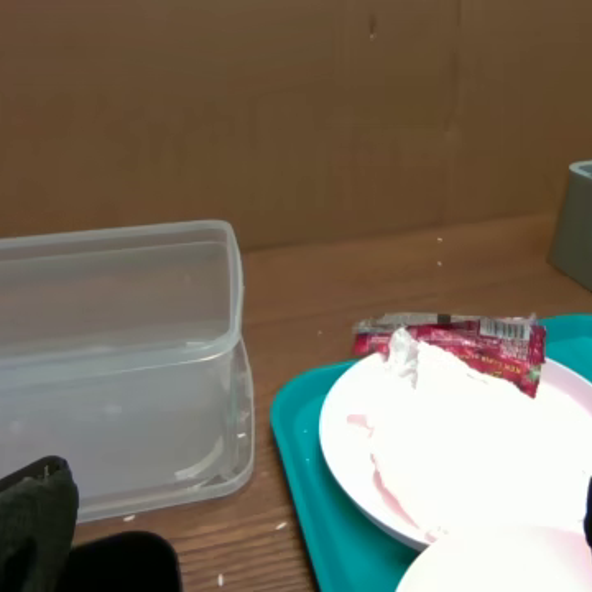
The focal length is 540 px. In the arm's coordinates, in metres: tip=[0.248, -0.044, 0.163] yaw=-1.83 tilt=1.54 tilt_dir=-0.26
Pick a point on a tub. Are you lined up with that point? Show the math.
Tub: at (22, 379)
Going straight down, the gripper lands: below the picture
Gap right in the picture ≈ -0.145 m
Gap up in the picture ≈ 0.132 m
Picture right, in the arm's axes = (cos(yaw), sin(yaw)) = (cos(-1.83), sin(-1.83)) = (-0.256, -0.967)
Picture up, in the arm's axes = (-sin(yaw), cos(yaw)) = (0.967, -0.256)
Move = gap right · picture right + gap up · picture up = -0.145 · (-0.256, -0.967) + 0.132 · (0.967, -0.256) = (0.165, 0.106) m
Goal = tip + move = (0.248, -0.044) + (0.165, 0.106) = (0.413, 0.062) m
Distance to move = √(0.165² + 0.106²) = 0.196 m
Lined up (within 0.02 m)? 0.196 ≥ 0.02, so no
